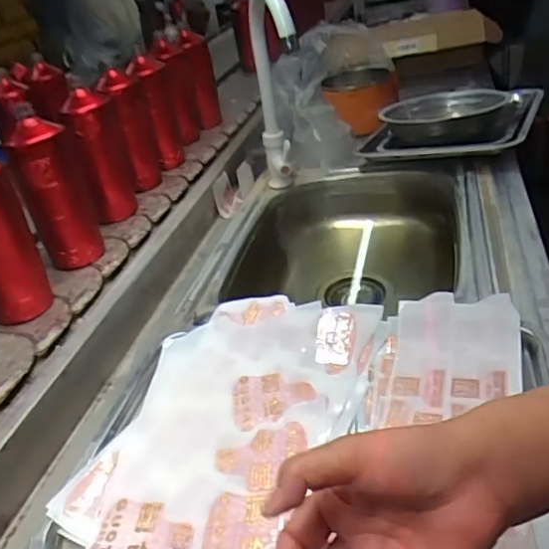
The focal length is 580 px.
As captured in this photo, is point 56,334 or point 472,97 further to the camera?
point 472,97

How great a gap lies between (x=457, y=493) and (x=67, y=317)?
0.50 meters

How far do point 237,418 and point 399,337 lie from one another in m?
0.17

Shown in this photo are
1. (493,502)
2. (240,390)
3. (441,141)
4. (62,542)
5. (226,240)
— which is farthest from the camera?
(441,141)

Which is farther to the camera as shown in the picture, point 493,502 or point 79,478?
point 79,478

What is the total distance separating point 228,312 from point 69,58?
2.02 meters

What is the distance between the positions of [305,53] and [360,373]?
81.2cm

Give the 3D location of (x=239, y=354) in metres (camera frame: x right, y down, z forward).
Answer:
(-0.036, 0.081, 0.585)

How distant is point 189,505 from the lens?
44.3 cm

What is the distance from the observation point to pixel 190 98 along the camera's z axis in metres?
1.13

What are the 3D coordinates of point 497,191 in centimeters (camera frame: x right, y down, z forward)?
(31.2, -11.6, 81.5)

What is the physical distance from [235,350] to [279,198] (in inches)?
16.38

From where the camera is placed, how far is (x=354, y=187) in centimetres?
97.7

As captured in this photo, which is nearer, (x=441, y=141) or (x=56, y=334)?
(x=56, y=334)

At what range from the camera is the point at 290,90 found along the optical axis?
1.13 metres

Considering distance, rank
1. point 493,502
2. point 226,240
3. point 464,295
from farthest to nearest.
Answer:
1. point 226,240
2. point 464,295
3. point 493,502

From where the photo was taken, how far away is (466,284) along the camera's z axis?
0.63m

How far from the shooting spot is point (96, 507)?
451 mm

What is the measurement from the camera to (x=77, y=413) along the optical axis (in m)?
0.61

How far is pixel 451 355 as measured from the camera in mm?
533

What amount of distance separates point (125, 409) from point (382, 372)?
0.24m

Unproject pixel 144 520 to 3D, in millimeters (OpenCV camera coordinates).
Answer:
(-98, 186, 439)

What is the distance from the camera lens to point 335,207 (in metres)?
1.01
